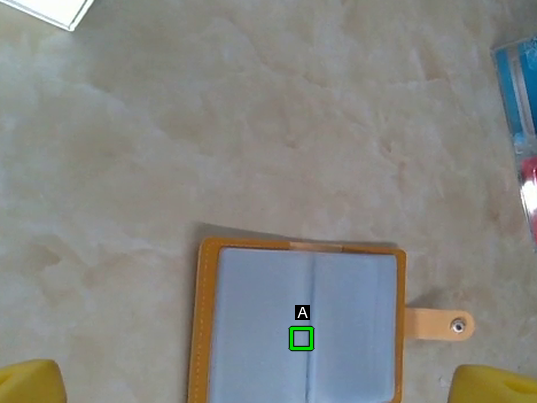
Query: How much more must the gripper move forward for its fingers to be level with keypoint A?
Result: ~0.128 meters
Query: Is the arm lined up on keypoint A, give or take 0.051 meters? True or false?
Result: false
